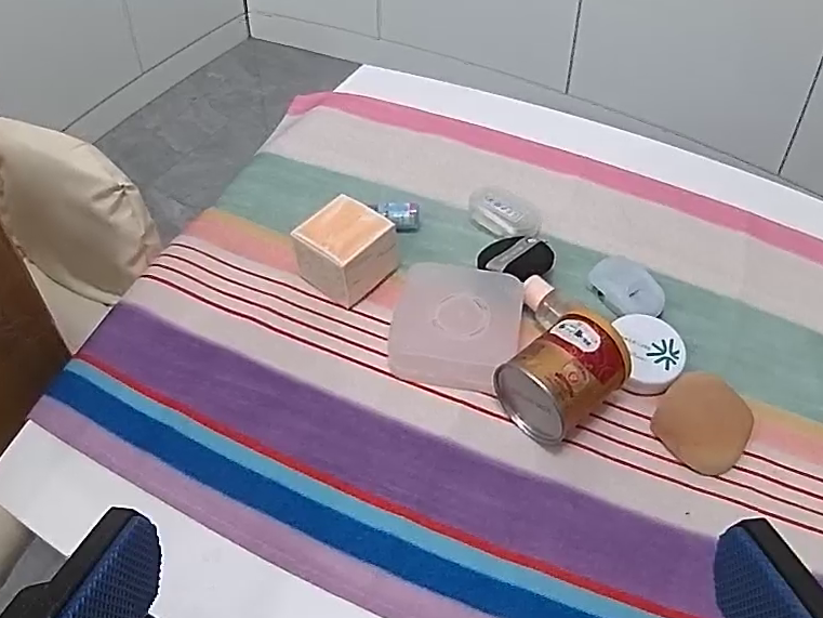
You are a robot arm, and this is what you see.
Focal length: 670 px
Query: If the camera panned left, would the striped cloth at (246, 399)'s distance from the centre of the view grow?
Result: no
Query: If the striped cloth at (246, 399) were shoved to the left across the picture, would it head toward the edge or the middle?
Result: the edge
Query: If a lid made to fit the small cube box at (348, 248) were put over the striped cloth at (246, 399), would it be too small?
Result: yes
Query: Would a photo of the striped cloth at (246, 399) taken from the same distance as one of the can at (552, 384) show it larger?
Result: yes
